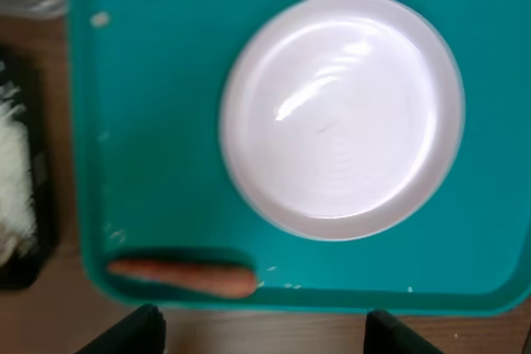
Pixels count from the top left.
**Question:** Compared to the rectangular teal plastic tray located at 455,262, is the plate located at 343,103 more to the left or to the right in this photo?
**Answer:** Left

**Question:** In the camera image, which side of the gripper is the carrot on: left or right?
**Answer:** Left

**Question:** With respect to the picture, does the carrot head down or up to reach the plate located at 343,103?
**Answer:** Up

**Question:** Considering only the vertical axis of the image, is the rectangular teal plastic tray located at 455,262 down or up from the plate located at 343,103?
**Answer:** Down

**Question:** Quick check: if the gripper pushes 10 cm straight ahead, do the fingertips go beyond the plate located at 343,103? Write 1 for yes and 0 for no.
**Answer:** 0

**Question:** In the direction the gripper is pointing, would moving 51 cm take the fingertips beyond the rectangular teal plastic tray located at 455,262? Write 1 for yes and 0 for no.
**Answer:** 1

